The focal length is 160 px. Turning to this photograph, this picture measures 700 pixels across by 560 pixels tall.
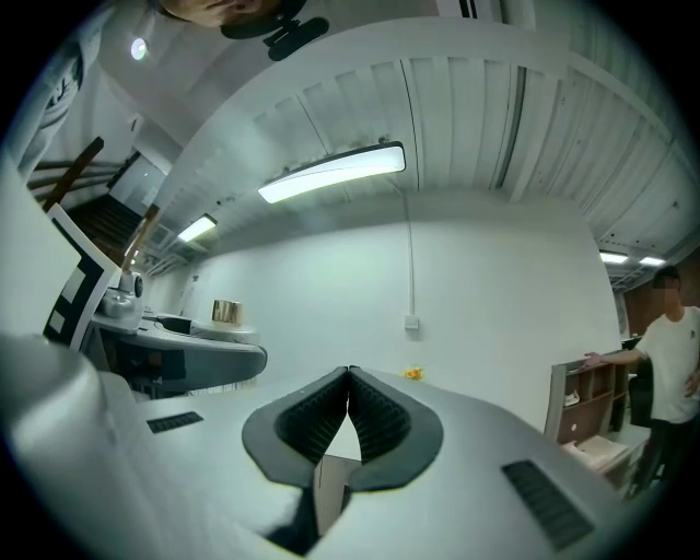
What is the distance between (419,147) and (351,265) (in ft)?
3.599

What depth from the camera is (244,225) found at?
2.063 metres

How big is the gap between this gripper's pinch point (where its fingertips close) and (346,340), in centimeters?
105.5

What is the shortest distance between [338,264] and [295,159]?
99.5 cm

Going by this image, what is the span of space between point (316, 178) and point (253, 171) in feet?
2.691

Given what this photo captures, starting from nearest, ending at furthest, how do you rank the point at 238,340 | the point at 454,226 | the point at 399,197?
the point at 238,340 → the point at 454,226 → the point at 399,197

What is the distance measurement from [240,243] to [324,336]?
74.30 inches

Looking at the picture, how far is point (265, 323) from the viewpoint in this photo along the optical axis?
139.0 cm

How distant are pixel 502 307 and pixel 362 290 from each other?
965 millimetres

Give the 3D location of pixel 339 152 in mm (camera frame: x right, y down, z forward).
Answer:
(-88, -1047, 1131)

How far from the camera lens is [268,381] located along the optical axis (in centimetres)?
116.9

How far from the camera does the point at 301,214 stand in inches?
70.07

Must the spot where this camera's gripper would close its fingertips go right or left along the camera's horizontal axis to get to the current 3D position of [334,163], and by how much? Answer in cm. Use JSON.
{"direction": "left", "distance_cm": 9.7}

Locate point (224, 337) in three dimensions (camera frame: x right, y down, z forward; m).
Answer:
(-0.100, 0.044, 0.110)

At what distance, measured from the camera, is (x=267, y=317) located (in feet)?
4.609

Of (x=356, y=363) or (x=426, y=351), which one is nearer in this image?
(x=426, y=351)

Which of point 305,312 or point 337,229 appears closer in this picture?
point 305,312

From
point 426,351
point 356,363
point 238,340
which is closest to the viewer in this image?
point 238,340

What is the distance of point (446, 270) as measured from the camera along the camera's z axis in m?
1.044

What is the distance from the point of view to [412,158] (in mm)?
1112

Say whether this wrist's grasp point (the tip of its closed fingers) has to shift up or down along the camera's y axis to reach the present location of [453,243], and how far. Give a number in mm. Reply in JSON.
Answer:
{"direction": "up", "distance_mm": 341}

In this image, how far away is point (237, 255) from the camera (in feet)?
6.439

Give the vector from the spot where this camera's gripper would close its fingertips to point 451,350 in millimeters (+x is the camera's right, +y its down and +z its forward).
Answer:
(613, 359, 757)

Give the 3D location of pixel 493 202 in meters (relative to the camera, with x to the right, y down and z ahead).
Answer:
(1.240, -0.687, 1.080)

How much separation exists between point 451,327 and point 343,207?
1.423 meters

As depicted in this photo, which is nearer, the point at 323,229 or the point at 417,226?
the point at 417,226

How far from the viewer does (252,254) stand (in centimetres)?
184.1
